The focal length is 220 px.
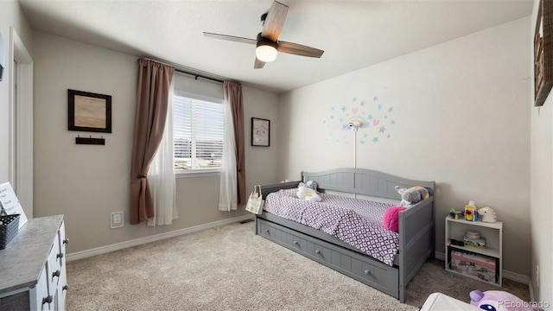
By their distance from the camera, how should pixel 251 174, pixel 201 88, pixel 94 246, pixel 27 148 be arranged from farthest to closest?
pixel 251 174, pixel 201 88, pixel 94 246, pixel 27 148

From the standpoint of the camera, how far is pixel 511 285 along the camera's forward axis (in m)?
2.03

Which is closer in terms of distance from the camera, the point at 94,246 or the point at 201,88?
the point at 94,246

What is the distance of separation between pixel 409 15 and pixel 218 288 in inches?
117

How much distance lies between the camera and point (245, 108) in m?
4.06

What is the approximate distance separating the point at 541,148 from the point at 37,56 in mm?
4420

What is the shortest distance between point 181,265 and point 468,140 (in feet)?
10.9

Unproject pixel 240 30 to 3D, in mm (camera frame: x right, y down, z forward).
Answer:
(-364, -1267, 2275)

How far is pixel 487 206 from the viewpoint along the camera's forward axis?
223 centimetres

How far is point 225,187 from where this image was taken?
12.1 ft

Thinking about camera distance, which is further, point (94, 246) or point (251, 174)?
point (251, 174)

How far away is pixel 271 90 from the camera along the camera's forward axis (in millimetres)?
4320

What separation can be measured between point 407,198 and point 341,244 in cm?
80

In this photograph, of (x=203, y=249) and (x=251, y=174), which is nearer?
(x=203, y=249)

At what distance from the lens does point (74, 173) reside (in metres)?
2.53

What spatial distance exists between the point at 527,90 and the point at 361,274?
2.30 meters

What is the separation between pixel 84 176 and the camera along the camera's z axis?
8.49 ft

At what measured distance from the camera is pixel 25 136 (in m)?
2.19

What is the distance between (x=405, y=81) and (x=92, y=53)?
378 cm

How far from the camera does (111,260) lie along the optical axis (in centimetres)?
249

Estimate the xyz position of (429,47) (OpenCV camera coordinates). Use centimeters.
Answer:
(178, -126, 260)

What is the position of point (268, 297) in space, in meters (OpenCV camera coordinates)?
(-0.07, 1.19, 1.88)

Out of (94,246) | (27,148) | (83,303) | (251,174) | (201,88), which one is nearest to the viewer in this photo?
(83,303)
